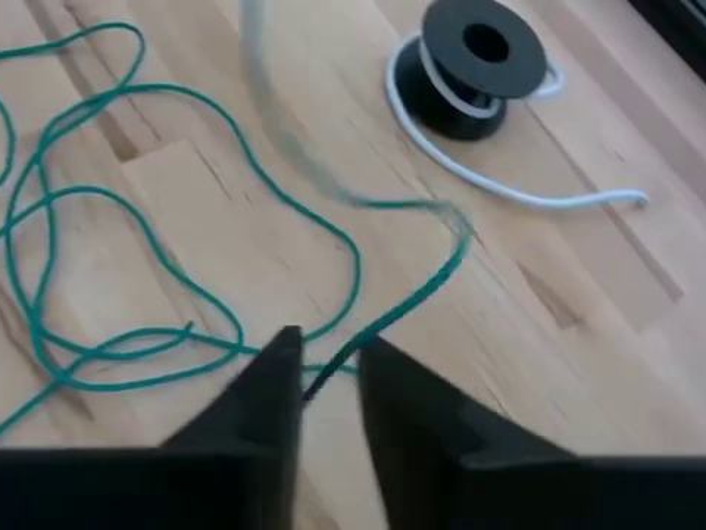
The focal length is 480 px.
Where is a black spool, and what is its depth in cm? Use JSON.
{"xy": [483, 43], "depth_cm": 24.3}
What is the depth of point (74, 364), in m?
0.18
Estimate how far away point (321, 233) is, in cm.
22.0
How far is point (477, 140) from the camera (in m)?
0.26
